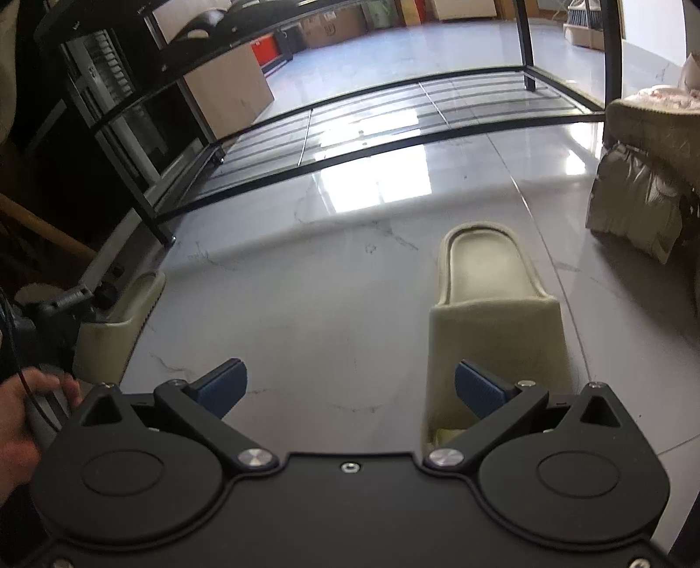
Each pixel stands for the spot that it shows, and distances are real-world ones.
Straight-line distance, the point at (369, 323) to the point at (371, 345): 0.9 inches.
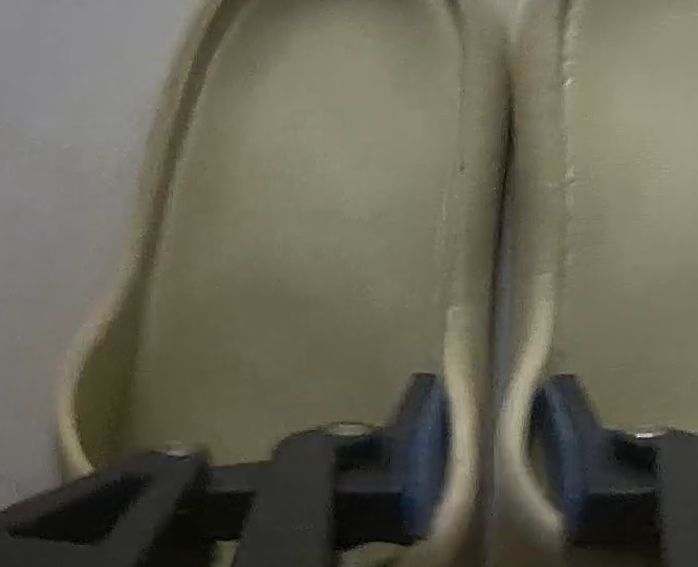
Straight-line distance, the point at (288, 532) to the point at (525, 69): 4.3 inches.
